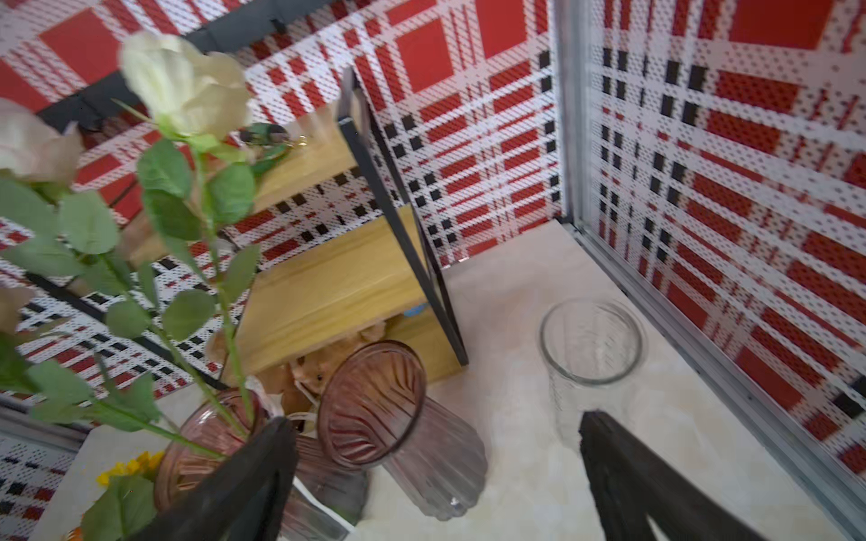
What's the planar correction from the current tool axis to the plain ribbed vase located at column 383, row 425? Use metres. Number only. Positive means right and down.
-0.050, 0.162
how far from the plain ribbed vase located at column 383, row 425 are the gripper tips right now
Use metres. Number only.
0.212
